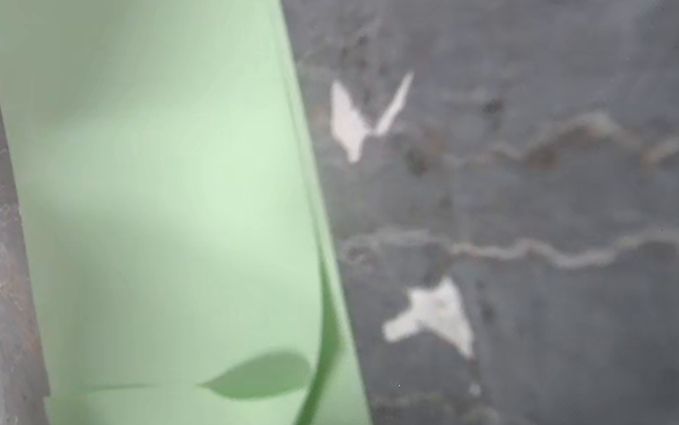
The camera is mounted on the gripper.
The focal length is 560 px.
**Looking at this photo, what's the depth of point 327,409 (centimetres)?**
7.7 centimetres.

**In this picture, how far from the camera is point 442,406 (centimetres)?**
6.6 centimetres.

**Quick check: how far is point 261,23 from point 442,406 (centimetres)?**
5.4 centimetres.

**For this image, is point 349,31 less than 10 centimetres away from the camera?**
Yes.

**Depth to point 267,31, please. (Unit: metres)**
0.081 metres.

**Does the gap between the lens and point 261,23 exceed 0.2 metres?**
No.

